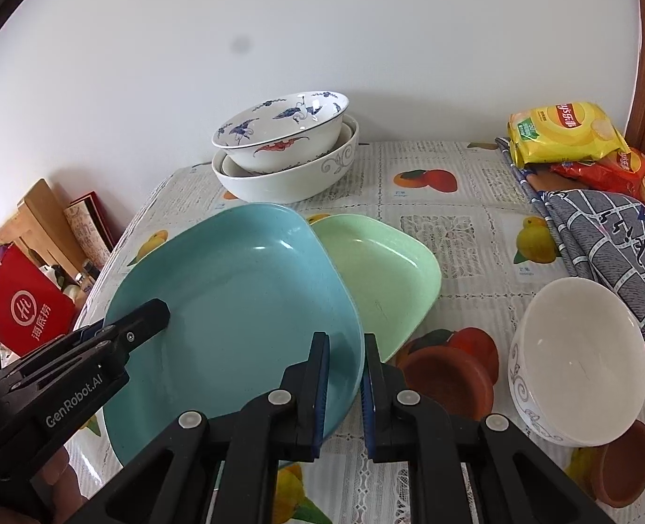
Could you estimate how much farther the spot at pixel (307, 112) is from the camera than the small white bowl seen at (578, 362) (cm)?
The gap is 23.6 centimeters.
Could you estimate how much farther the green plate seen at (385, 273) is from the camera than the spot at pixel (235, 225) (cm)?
The gap is 9.6 centimeters.
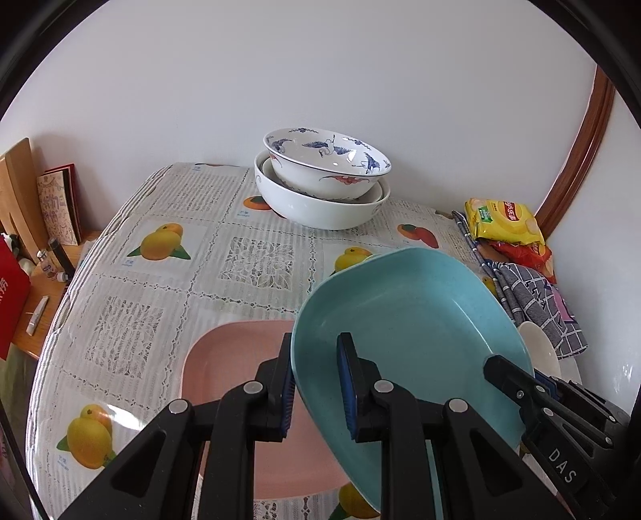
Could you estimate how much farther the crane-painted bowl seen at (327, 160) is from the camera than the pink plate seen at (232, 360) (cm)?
The gap is 19.6 centimeters.
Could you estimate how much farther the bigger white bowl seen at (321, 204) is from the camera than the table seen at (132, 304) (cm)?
The gap is 6.6 centimeters.
